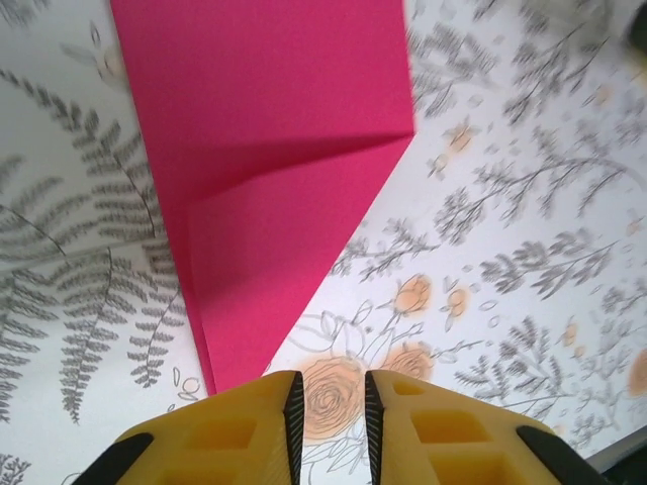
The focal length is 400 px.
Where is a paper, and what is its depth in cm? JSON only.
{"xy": [273, 152], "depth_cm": 13.2}
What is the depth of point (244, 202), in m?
0.131
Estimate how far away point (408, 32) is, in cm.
14.6
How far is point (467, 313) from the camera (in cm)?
19.1
